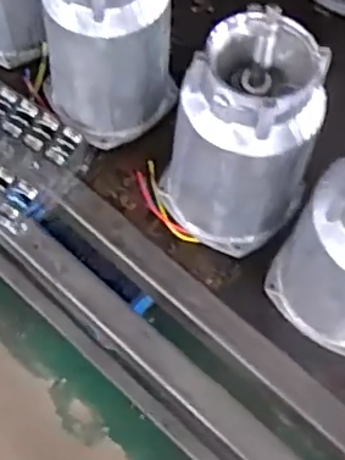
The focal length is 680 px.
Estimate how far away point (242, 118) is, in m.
0.564
